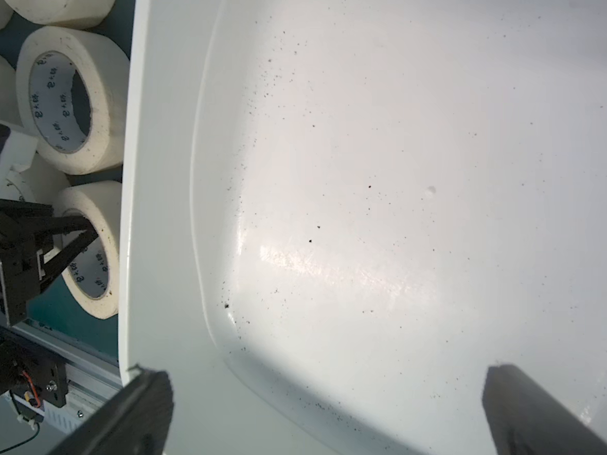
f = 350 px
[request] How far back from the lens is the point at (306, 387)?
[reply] ~303 millimetres
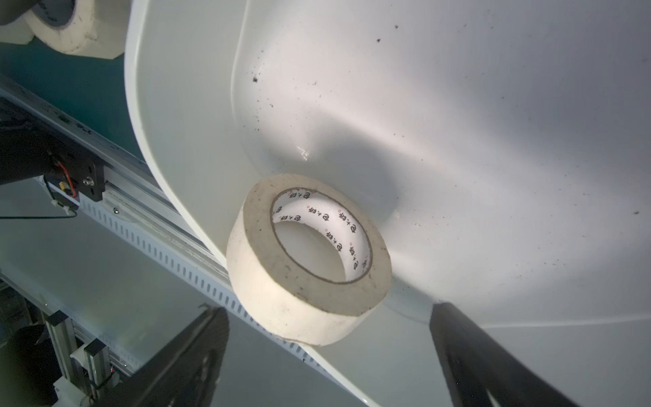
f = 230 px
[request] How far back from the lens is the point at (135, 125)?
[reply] ~141 millimetres
